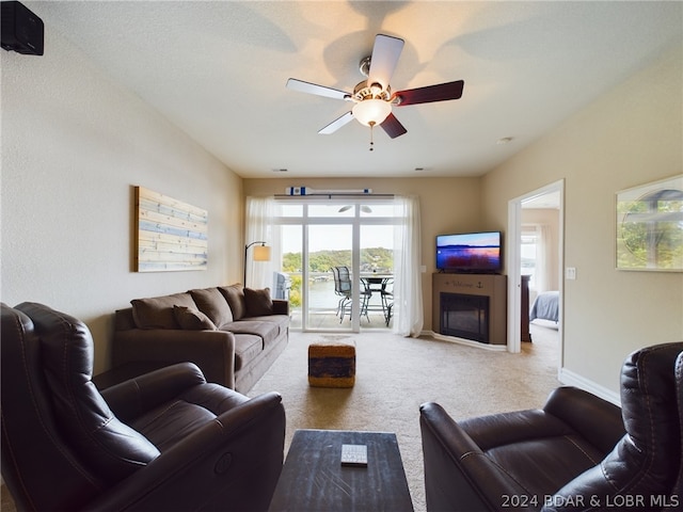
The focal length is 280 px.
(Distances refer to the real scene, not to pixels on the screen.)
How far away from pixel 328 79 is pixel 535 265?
657 centimetres

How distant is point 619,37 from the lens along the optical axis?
177 centimetres

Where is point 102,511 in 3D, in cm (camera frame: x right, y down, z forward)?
(-61, 65, 71)

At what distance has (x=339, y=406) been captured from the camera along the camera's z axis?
2348 millimetres

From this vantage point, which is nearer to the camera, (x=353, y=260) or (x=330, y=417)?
(x=330, y=417)

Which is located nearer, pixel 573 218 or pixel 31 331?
pixel 31 331

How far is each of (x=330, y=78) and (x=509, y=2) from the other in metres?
1.21

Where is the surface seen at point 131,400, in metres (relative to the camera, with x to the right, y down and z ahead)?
(-1.08, 0.75, 1.43)

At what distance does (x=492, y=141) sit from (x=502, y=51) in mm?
1636

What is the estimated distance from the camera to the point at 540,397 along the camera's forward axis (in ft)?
8.38

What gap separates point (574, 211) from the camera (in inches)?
108

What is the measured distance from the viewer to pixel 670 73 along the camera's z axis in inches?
75.1

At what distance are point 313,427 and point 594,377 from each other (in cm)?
256

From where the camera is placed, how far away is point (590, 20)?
5.40 ft

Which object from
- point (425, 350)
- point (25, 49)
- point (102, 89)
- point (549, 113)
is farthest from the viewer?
point (425, 350)

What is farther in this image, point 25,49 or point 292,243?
point 292,243

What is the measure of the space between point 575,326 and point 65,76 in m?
4.65

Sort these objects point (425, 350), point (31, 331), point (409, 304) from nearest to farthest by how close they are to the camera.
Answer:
point (31, 331), point (425, 350), point (409, 304)

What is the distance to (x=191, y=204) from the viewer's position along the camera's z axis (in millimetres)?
3324

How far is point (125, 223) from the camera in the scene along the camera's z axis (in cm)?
236

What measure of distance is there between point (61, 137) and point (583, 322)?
4473 millimetres

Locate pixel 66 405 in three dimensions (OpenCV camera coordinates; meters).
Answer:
(-0.74, 0.40, 0.75)

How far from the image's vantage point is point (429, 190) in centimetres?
482
